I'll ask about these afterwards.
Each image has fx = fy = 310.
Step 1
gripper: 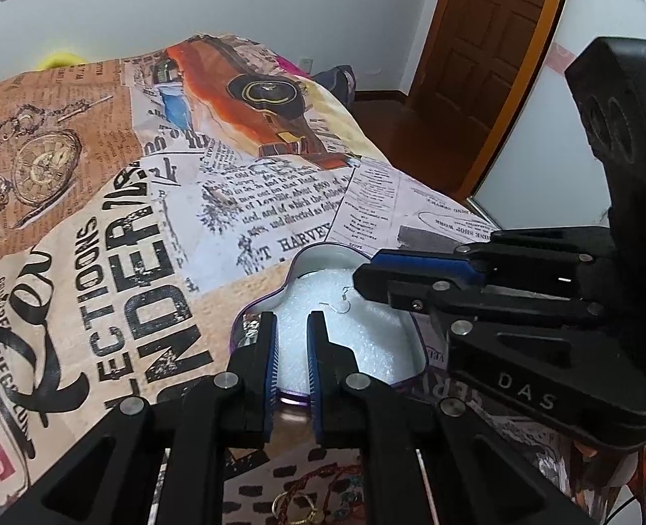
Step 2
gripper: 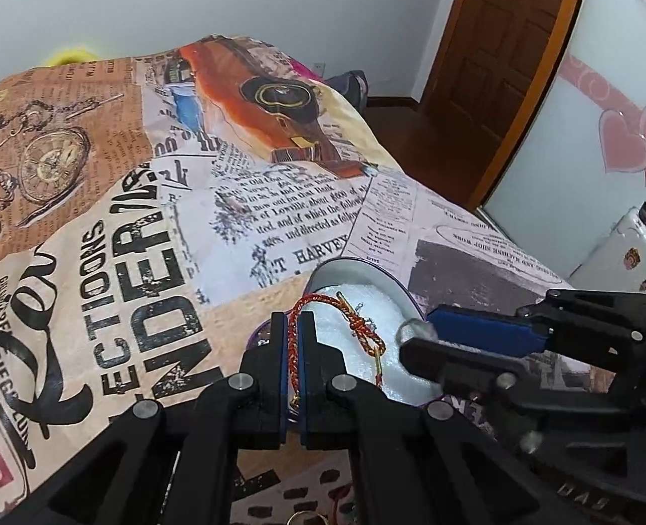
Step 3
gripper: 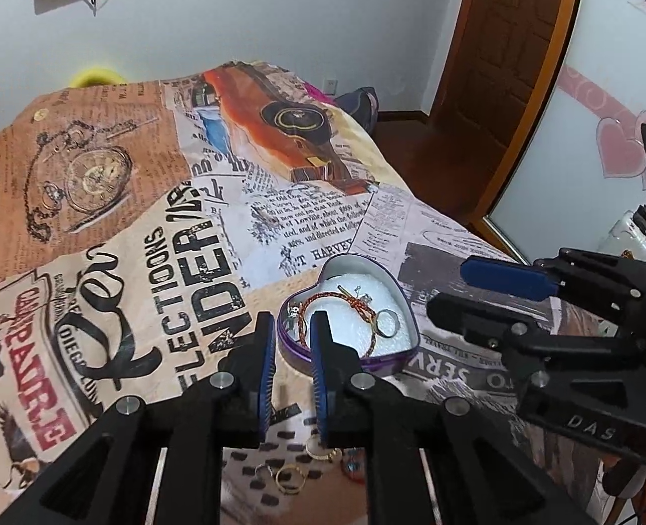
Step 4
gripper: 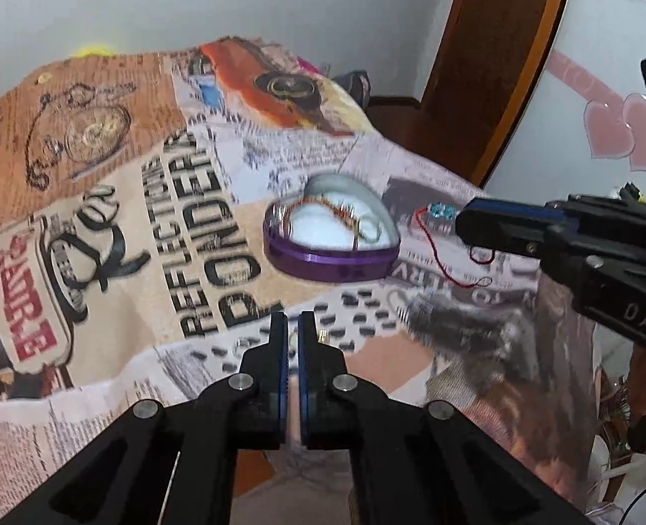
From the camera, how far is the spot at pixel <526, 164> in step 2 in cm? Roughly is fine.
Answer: 92 centimeters.
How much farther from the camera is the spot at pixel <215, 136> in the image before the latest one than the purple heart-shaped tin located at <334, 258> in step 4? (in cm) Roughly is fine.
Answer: 30 centimeters.
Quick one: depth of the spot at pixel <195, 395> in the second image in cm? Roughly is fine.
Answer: 14 centimeters.
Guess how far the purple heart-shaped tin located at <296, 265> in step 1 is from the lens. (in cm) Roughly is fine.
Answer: 18 centimeters.
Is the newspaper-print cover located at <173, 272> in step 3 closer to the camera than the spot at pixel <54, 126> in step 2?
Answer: Yep.
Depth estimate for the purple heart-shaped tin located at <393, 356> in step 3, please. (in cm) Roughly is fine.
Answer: 19 centimeters.
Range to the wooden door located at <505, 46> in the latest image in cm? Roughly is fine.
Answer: 121 centimeters.
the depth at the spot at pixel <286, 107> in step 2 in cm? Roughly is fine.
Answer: 51 centimeters.
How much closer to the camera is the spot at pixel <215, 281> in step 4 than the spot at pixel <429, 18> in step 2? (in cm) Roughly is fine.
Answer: 120 centimeters.
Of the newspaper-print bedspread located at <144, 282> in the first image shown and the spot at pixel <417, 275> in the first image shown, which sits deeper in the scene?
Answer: The newspaper-print bedspread located at <144, 282> in the first image shown.
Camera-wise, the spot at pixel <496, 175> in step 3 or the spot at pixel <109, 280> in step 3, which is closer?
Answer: The spot at pixel <109, 280> in step 3.
